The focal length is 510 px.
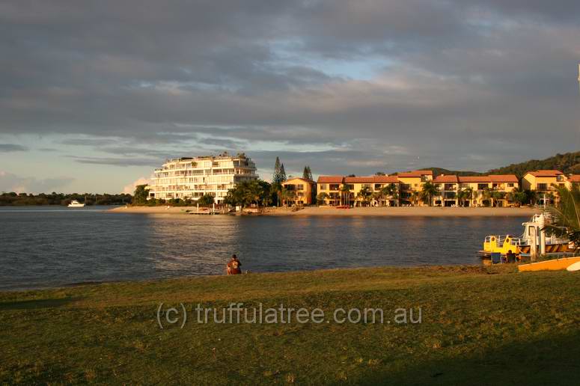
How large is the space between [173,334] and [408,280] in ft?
36.1

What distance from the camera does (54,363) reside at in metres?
8.36

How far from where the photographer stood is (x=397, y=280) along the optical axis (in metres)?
18.8

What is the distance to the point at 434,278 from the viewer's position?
19.3 meters

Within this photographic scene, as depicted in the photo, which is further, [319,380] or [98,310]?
[98,310]

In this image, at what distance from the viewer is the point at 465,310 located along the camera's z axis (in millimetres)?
11359

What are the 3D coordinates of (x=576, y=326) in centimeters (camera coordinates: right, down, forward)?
(543, 253, 966)

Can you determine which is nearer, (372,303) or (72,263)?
(372,303)

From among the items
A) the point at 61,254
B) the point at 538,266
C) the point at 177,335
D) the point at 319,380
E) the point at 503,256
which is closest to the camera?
the point at 319,380

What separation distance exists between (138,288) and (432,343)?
45.6 feet

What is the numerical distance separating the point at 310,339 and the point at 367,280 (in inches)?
427

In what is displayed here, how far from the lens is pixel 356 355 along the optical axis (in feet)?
27.6

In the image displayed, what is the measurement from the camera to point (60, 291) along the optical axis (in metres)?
19.8

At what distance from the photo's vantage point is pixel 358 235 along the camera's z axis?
205 ft

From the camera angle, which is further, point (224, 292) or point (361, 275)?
point (361, 275)

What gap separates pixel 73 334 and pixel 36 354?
4.44 ft

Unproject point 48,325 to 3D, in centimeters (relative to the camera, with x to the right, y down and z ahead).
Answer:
(-527, 289, 1111)

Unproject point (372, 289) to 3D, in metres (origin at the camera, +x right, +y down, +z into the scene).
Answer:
(2.48, 2.89, 15.34)

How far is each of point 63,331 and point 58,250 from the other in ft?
124

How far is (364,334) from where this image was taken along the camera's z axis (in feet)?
31.9

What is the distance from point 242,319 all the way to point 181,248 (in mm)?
37519

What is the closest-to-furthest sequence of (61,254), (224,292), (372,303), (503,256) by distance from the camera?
(372,303), (224,292), (503,256), (61,254)

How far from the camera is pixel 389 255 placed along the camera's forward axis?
4003cm
